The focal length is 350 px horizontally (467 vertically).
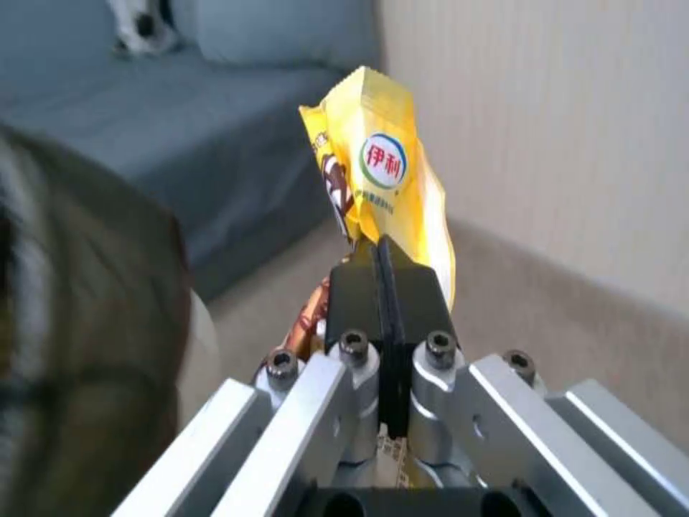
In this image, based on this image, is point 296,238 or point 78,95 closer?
point 296,238

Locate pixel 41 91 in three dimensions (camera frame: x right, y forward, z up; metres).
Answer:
(-1.044, 1.197, 0.434)

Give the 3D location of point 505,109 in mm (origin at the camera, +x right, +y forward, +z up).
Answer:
(306, 670, 216)

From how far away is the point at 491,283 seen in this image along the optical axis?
28.40 inches

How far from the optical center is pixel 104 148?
2.272 feet

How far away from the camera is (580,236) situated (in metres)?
0.659

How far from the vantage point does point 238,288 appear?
0.856 metres

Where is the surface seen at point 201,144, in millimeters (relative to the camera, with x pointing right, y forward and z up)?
(-280, 680, 167)

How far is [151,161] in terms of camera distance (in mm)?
639

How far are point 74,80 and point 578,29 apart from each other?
154.4 cm

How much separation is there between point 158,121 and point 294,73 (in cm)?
31.9

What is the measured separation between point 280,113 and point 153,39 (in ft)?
3.336

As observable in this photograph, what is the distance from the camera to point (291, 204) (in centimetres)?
83.1

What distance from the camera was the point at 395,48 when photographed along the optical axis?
82.0cm

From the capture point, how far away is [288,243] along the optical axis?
3.037 feet

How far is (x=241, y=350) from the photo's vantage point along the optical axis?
723 millimetres

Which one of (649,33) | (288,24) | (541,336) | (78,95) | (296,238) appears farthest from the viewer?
(78,95)

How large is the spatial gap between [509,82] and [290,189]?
18.93 inches

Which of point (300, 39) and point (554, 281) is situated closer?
point (554, 281)

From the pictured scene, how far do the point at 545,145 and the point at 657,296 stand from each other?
10.56 inches

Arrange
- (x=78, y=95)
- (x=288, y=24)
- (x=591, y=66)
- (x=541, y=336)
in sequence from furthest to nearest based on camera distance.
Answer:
(x=78, y=95)
(x=288, y=24)
(x=541, y=336)
(x=591, y=66)

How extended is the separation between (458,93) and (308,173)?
1.189 ft

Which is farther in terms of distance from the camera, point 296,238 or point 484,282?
point 296,238
